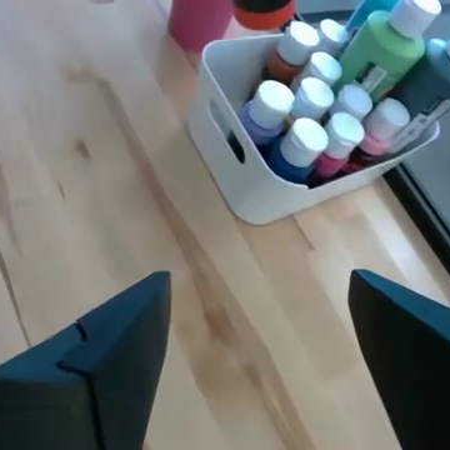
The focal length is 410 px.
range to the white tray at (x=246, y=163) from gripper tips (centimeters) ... 19.8
